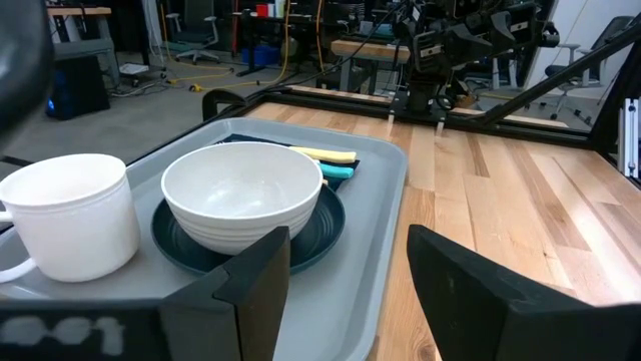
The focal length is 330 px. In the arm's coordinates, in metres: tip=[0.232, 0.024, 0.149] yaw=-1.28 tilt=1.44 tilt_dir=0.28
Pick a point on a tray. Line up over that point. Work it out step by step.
Tray: at (386, 241)
Going straight down, the gripper lands: below the picture
Offset right in the picture ≈ 0.067 m
Offset up in the picture ≈ 0.181 m
Picture right, in the arm's axes = (cos(yaw), sin(yaw)) = (cos(-1.28), sin(-1.28)) = (0.287, -0.958)
Picture up, in the arm's axes = (-sin(yaw), cos(yaw)) = (0.958, 0.287)
Move = offset right × picture right + offset up × picture up = 0.067 × (0.287, -0.958) + 0.181 × (0.958, 0.287) = (0.193, -0.012) m
New position = tip + move = (0.232, 0.024) + (0.193, -0.012) = (0.425, 0.012) m
Distance to move = √(0.193² + (-0.012)²) = 0.193 m
Already lined up (within 0.02 m)? 0.193 ≥ 0.02, so no
